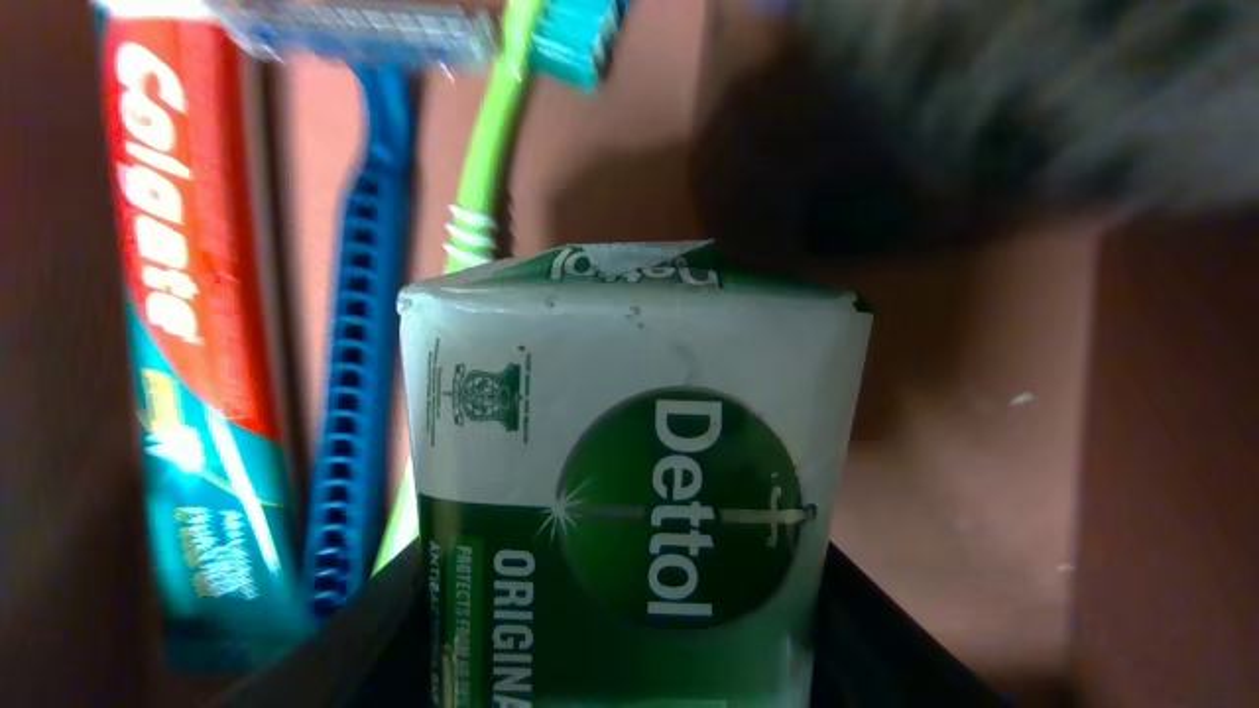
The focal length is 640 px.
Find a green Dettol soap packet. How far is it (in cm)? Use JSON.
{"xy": [636, 374], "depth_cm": 6.8}
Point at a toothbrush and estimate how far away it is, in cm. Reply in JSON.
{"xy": [561, 32], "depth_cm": 10.4}
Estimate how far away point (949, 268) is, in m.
0.11
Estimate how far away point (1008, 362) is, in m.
0.12
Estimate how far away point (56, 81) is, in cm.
11.2
